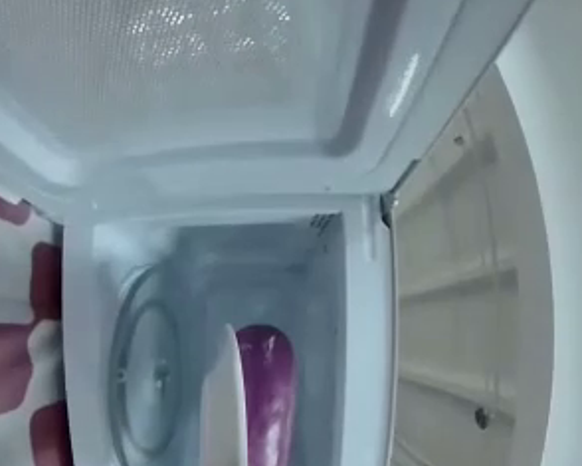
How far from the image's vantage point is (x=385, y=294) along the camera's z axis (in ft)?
0.630

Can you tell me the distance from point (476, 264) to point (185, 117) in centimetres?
401.2

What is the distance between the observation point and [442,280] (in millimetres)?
4110

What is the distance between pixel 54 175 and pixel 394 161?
0.191 metres

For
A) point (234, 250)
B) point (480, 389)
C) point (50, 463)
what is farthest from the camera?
point (480, 389)

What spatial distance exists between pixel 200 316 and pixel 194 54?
36.1cm

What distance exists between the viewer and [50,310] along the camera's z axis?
174mm

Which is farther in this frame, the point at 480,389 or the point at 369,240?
the point at 480,389

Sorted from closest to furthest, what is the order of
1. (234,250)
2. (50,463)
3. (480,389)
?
1. (50,463)
2. (234,250)
3. (480,389)

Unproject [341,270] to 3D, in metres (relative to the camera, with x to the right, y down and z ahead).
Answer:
(0.034, 0.024, 0.200)

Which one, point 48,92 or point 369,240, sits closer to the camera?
point 48,92

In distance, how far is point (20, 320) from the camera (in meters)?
0.142

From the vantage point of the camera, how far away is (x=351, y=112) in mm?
139

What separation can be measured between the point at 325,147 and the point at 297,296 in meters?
0.297

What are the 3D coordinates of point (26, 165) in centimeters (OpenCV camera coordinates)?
(-14.4, -4.9, 13.6)

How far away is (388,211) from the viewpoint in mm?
205

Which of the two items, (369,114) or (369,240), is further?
(369,240)

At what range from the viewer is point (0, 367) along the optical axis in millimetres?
115

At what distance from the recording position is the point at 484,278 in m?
3.276

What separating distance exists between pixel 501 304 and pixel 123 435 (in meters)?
3.681

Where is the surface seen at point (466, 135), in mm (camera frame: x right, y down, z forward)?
(2085, -1237, 3577)

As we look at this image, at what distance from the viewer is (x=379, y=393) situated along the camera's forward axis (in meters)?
0.174

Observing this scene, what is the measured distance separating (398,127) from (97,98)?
0.437 feet
